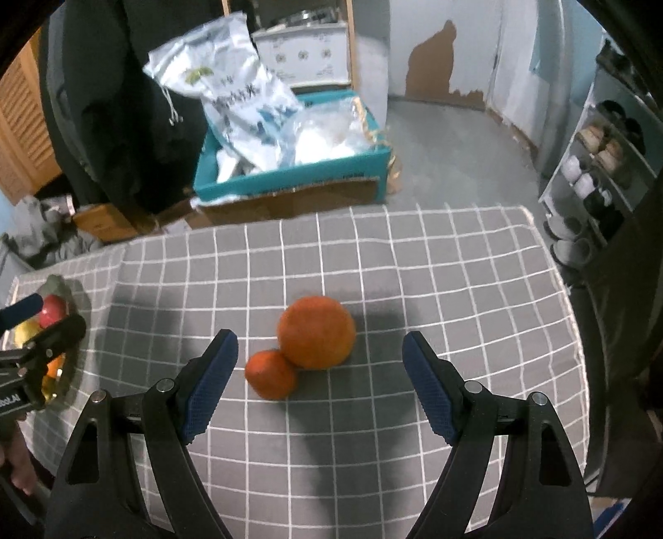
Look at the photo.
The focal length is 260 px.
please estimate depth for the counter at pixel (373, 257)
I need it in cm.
roughly 26.8cm

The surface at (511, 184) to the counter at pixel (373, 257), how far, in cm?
roughly 101.1cm

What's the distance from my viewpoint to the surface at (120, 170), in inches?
roughly 16.5in

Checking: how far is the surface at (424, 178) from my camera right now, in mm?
roughly 868mm

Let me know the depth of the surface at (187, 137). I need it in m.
roughly 0.456m

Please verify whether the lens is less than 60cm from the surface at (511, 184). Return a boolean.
false

